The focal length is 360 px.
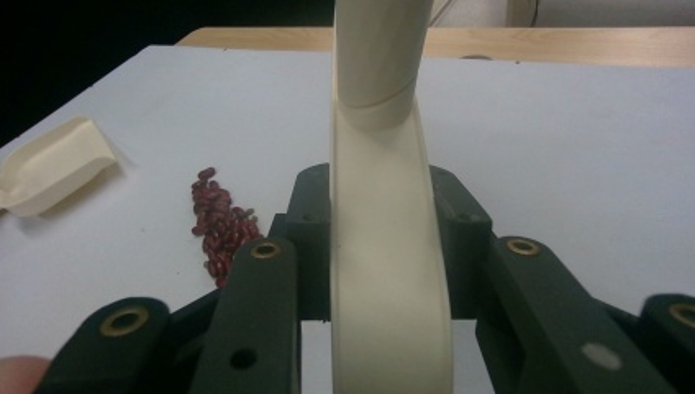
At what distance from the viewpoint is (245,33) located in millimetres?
596

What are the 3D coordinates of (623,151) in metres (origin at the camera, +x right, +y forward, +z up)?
(0.186, 0.237, 0.030)

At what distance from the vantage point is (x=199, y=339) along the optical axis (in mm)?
66

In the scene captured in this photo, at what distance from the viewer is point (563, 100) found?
0.283m

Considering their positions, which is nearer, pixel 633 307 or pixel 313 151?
pixel 633 307

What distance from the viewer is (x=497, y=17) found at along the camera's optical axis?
1.780m

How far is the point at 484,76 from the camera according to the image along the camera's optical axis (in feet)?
1.078

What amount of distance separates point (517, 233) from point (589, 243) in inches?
1.49

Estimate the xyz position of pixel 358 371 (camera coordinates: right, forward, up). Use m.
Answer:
(0.002, 0.070, -0.034)

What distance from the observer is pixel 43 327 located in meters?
0.264

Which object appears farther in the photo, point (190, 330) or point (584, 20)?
point (584, 20)

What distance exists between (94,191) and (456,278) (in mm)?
404

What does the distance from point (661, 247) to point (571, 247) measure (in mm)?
43

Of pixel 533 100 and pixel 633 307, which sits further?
pixel 533 100

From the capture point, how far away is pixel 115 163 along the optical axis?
15.33 inches

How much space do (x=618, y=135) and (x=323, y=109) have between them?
0.804 ft

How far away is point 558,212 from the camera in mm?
220
